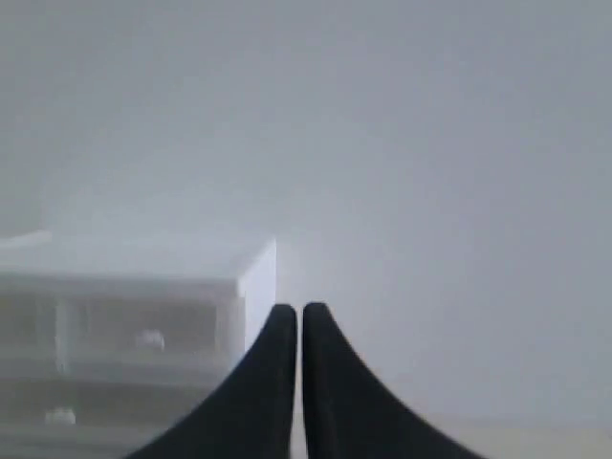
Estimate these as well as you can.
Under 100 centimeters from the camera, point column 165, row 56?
yes
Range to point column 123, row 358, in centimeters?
45.5 centimeters, roughly.
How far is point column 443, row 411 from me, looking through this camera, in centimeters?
Approximately 66.0 centimeters.
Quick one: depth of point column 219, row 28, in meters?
0.608 meters or so.
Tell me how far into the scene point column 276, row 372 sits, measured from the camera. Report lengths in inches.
Depth: 3.3 inches.
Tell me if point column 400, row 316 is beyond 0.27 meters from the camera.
yes
